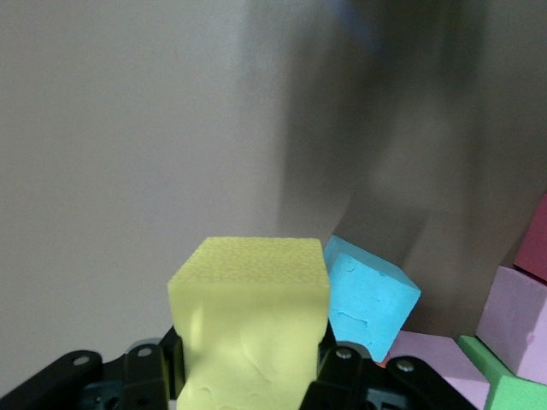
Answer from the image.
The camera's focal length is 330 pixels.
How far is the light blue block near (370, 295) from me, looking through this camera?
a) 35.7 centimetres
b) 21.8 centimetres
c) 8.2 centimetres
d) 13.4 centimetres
b)
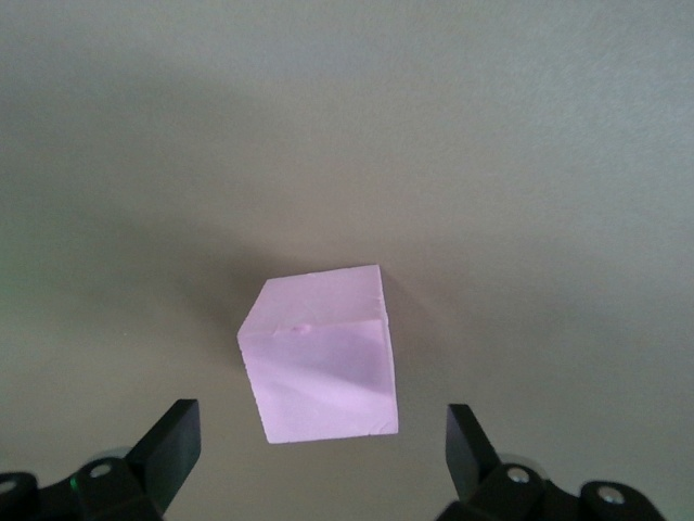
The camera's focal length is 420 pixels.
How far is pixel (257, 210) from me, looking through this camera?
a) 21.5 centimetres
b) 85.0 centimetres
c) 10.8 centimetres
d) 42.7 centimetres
a)
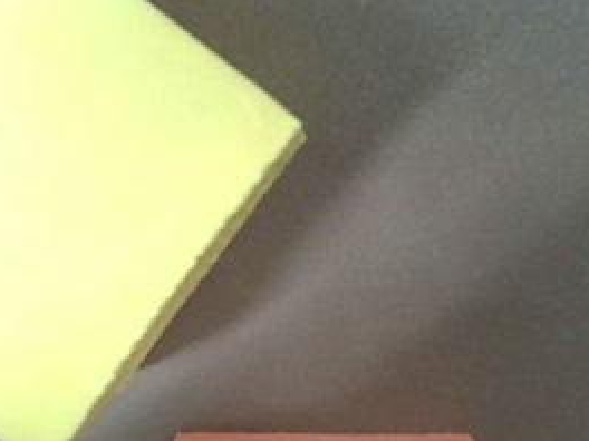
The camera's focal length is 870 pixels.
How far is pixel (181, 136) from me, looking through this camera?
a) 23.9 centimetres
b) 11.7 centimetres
b)
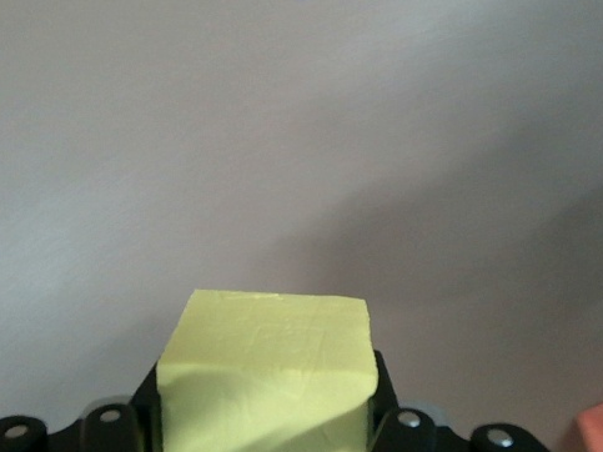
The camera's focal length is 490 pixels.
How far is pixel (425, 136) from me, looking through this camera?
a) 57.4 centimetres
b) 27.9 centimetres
b)
